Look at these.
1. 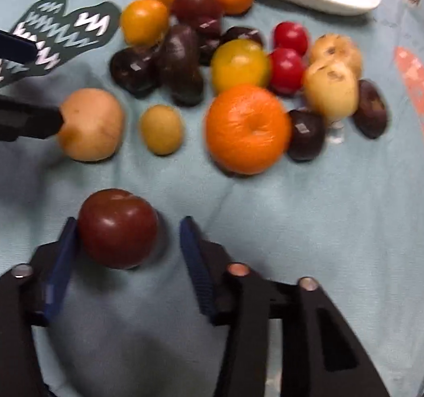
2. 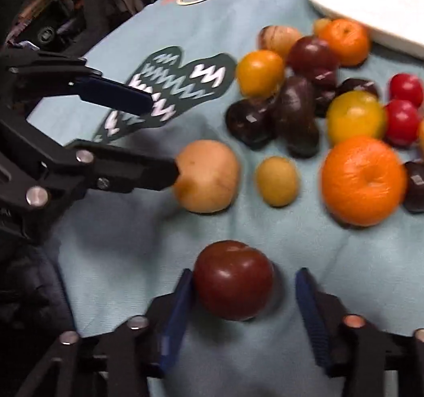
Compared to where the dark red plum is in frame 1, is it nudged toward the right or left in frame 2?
Right.

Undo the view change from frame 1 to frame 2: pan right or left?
Right.

